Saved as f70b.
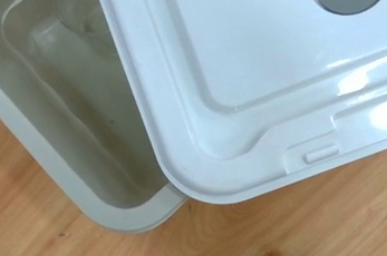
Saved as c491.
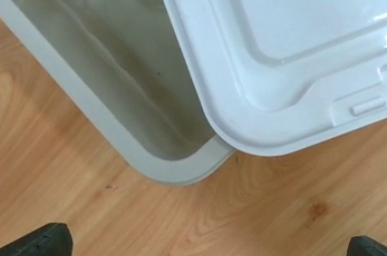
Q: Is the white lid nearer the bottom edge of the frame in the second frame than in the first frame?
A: no
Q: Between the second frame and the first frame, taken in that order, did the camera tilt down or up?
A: up
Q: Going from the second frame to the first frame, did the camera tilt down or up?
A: up
